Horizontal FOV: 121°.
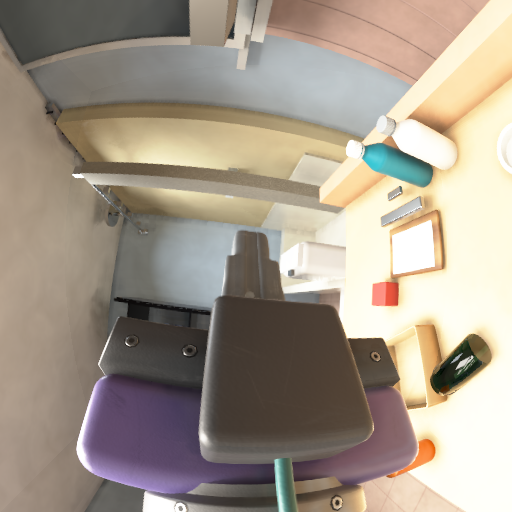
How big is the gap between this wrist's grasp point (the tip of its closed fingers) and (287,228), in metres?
2.811

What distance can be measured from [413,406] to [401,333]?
0.471ft

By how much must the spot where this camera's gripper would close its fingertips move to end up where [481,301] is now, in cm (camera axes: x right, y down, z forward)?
(33.5, 7.1, 8.5)

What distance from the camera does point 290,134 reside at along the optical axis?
1.273m

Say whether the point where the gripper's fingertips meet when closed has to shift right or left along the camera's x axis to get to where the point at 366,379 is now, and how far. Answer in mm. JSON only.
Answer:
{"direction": "right", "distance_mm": 40}

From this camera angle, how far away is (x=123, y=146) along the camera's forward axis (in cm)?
143.1

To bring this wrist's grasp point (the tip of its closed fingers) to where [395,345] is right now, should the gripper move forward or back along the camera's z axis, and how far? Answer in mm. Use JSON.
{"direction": "forward", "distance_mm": 264}

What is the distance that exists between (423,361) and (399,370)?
0.407ft

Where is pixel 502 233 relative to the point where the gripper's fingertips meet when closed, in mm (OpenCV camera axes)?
(351, -27, 56)

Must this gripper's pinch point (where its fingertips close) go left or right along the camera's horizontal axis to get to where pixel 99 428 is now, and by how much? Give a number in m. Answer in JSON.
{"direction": "left", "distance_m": 0.032}

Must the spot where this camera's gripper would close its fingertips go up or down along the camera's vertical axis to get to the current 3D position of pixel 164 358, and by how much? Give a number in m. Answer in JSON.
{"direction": "down", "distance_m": 0.033}

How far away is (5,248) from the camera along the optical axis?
0.915m

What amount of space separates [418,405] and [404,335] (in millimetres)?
136

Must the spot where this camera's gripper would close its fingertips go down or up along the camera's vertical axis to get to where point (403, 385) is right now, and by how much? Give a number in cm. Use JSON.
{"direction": "down", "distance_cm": 25.7}

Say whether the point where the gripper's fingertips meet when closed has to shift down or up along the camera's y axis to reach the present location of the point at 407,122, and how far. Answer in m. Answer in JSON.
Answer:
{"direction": "up", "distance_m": 0.204}

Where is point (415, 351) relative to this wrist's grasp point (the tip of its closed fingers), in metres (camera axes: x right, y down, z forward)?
(0.303, 0.182, 0.204)

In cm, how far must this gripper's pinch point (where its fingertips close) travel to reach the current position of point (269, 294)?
5.9

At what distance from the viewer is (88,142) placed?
133.6cm

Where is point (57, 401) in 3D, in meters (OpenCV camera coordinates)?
(-1.741, 1.276, 1.351)

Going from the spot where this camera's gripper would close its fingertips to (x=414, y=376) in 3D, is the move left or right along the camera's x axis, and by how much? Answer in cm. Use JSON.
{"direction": "right", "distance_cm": 29.9}
